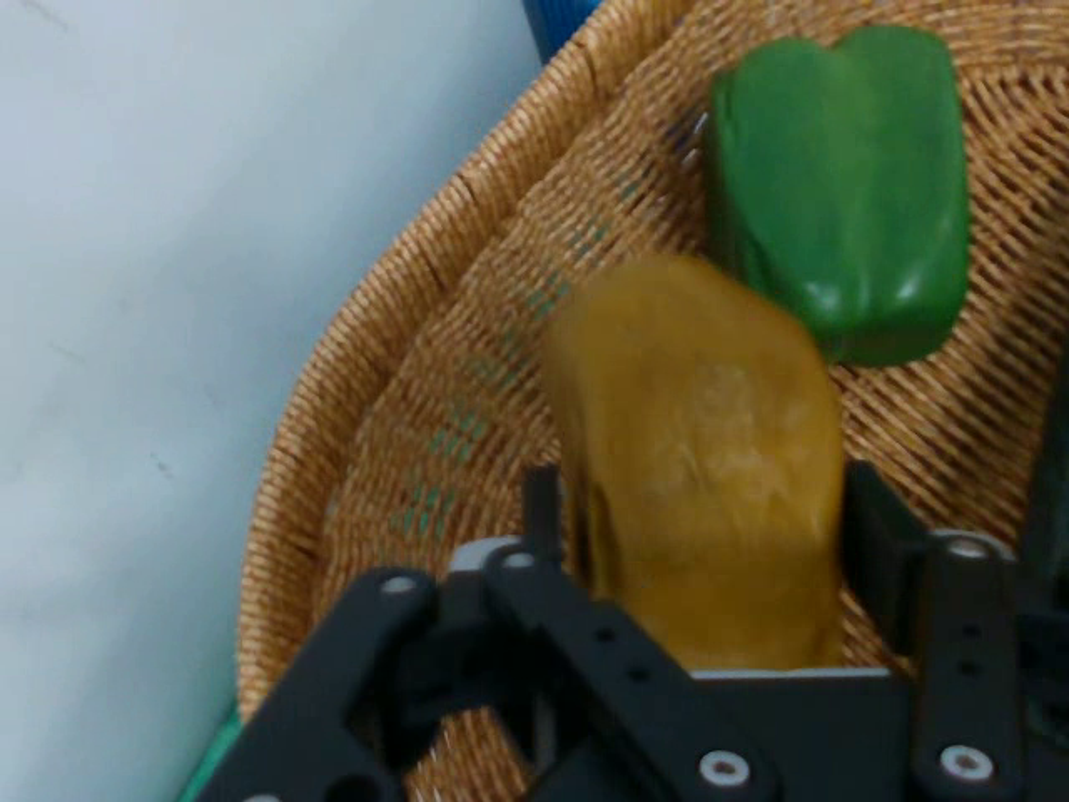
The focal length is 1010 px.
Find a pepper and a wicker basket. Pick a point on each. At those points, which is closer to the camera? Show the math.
Pepper: pixel (837, 182), depth ≈ 24.3 cm
Wicker basket: pixel (413, 425), depth ≈ 27.5 cm
Depths: 24.3 < 27.5
Answer: pepper
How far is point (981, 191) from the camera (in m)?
0.301
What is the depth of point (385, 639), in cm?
12.5
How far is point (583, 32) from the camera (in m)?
0.258
